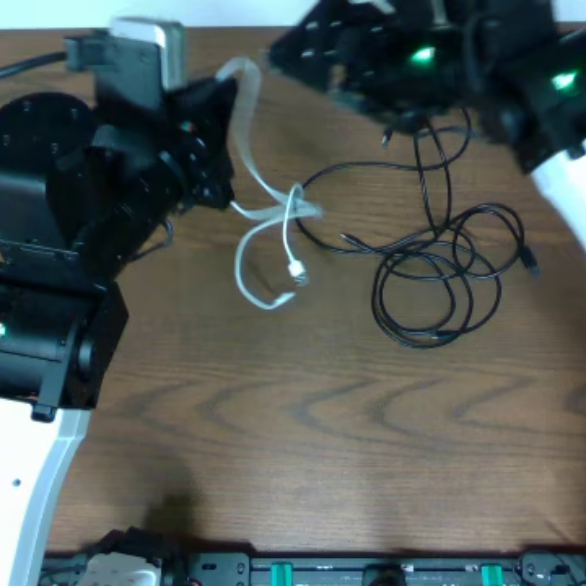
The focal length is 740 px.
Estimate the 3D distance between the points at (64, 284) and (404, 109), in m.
0.297
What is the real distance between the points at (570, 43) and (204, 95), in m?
0.243
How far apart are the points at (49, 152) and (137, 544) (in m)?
0.448
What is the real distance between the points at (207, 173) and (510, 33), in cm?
21.5
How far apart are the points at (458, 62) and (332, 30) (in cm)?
9.5
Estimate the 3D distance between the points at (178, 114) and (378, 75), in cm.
15.6
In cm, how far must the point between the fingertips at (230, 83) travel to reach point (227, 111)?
2.6
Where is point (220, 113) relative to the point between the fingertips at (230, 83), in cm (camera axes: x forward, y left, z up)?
-1.1, 0.6, -2.5
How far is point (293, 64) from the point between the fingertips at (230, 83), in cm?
5.2
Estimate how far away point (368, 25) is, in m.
0.538
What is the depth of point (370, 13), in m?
0.538
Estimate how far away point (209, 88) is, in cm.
53.4
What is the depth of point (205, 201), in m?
0.526
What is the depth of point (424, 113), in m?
0.608
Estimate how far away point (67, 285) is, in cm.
44.1
